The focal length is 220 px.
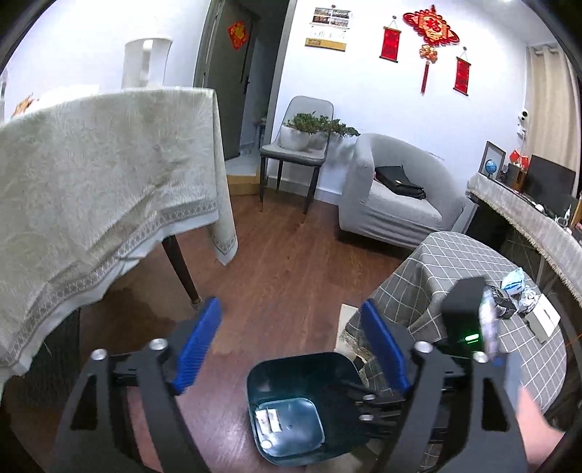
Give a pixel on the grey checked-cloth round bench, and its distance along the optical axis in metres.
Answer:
(437, 269), 0.312 metres

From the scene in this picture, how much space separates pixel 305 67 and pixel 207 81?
1017mm

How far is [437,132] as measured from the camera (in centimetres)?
130.6

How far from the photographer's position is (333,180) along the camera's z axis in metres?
1.75

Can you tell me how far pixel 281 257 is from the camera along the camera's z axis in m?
1.14

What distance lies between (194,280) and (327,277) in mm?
616

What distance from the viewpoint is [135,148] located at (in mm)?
256

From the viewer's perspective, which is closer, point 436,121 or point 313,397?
point 313,397

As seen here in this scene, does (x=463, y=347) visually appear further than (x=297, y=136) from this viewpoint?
No

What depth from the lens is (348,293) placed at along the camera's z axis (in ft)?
3.22

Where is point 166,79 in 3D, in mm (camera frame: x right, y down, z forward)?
(-1022, -1340, 1268)

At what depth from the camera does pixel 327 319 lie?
2.774 feet

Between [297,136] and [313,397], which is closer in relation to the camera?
[313,397]

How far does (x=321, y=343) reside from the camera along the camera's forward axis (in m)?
0.75

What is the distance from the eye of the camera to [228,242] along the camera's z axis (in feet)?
1.85

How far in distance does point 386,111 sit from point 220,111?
1.74 meters

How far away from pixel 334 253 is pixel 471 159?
1455 millimetres

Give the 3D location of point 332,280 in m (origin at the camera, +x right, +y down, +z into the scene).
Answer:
(0.206, 0.187, 1.043)

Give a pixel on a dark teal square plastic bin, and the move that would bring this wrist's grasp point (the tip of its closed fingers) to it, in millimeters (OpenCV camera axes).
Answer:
[291,368], offset (5, 246, 308)
